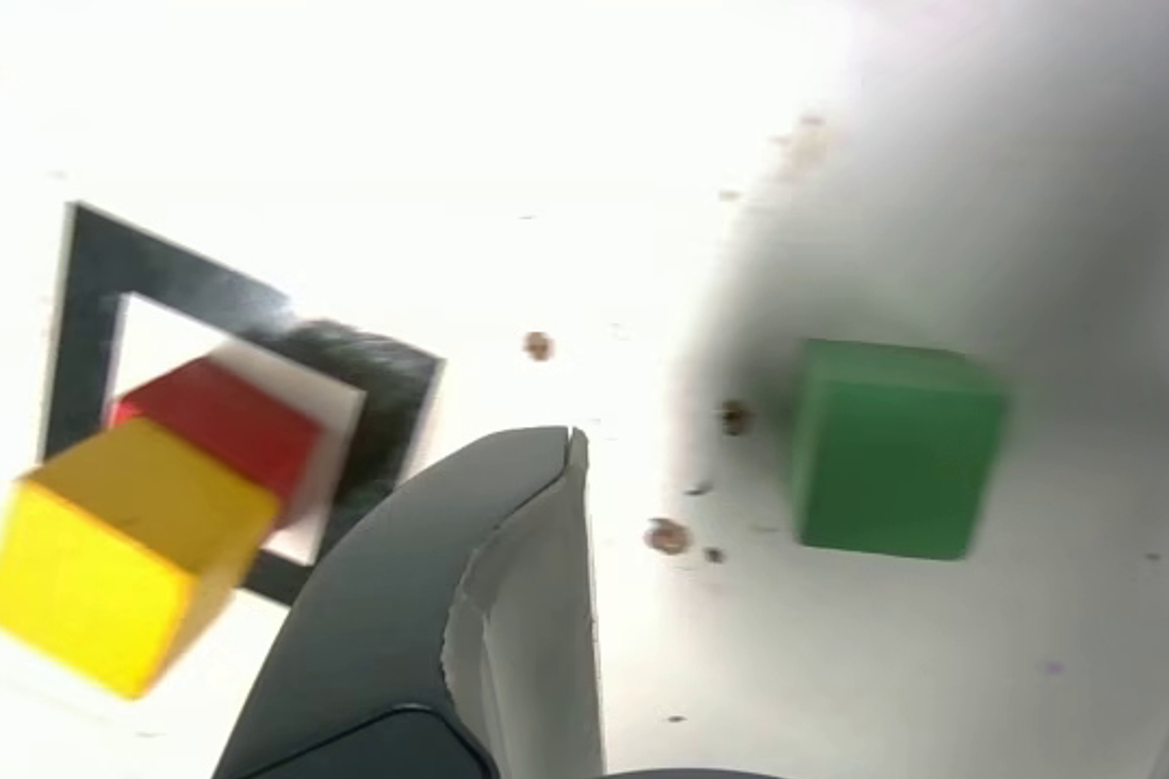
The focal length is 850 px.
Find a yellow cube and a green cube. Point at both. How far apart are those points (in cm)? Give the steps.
Yellow cube: at (118, 554), depth ≈ 17.2 cm
Green cube: at (892, 448), depth ≈ 18.6 cm
Difference across the image ≈ 16.5 cm
Depth difference = 18.6 - 17.2 = 1.4 cm
Distance = sqrt(difference across the image^2 + depth difference^2) = sqrt(16.5^2 + 1.4^2) = 16.6 cm
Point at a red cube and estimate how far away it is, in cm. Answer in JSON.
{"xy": [226, 417], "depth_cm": 21.9}
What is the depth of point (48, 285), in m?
0.235
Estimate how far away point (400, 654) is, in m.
0.079
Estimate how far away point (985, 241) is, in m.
0.202
